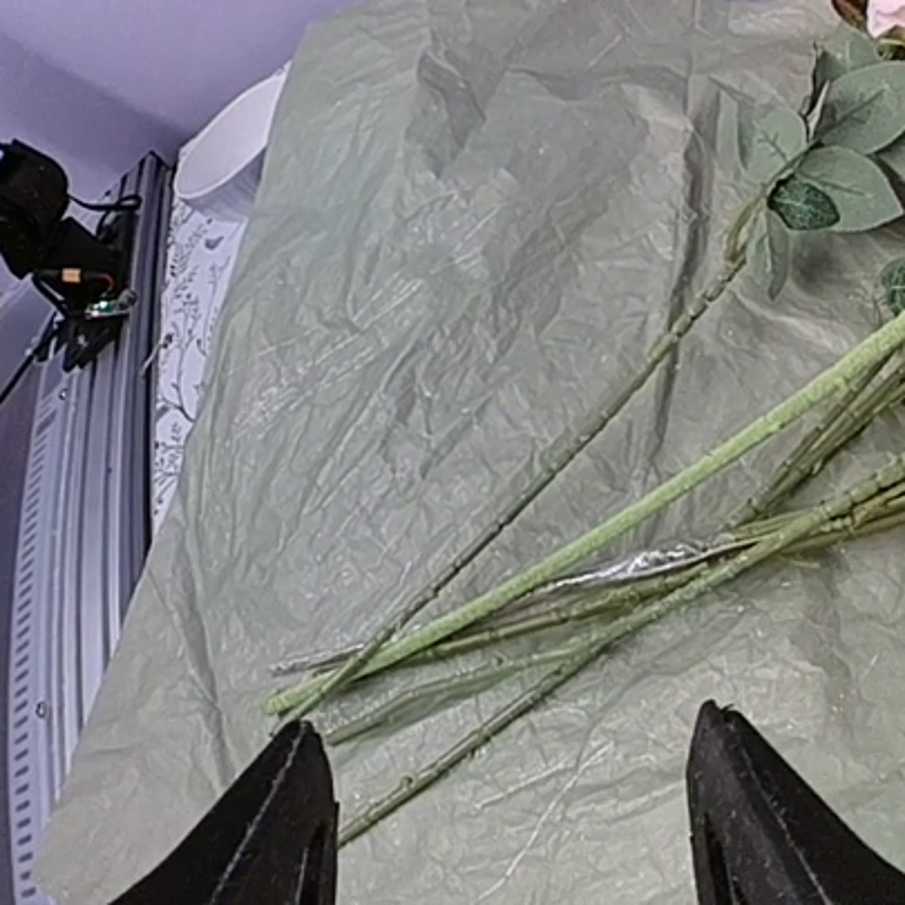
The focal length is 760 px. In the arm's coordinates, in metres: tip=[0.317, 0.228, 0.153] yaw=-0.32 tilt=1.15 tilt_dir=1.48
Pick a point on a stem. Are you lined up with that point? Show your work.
Stem: at (307, 698)
Spot straight below the gripper: (731, 798)
Error right in the picture ≈ -0.157 m
Error up in the picture ≈ 0.049 m
Picture right, in the arm's axes = (cos(yaw), sin(yaw)) = (cos(-0.32), sin(-0.32)) = (0.949, -0.315)
Picture up, in the arm's axes = (-sin(yaw), cos(yaw)) = (0.315, 0.949)
Move = error right × picture right + error up × picture up = -0.157 × (0.949, -0.315) + 0.049 × (0.315, 0.949) = (-0.134, 0.096) m
New position = tip + move = (0.317, 0.228) + (-0.134, 0.096) = (0.183, 0.324) m
Length of the move = √((-0.134)² + 0.096²) = 0.165 m
Lined up (within 0.02 m)? 0.165 ≥ 0.02, so no
